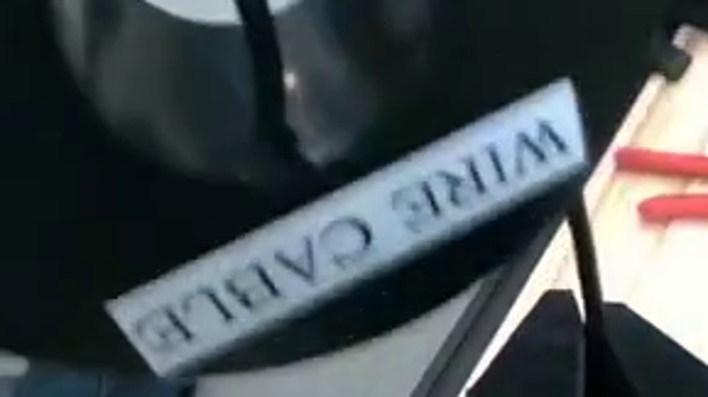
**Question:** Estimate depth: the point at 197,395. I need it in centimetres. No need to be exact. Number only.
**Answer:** 122

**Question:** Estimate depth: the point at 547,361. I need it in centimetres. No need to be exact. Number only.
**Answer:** 8

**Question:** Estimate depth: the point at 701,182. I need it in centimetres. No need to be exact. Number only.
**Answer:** 43

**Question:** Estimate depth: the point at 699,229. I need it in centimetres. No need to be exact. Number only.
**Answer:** 41

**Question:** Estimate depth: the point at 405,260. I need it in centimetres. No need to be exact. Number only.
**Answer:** 7

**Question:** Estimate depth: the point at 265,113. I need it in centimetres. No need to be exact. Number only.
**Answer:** 7

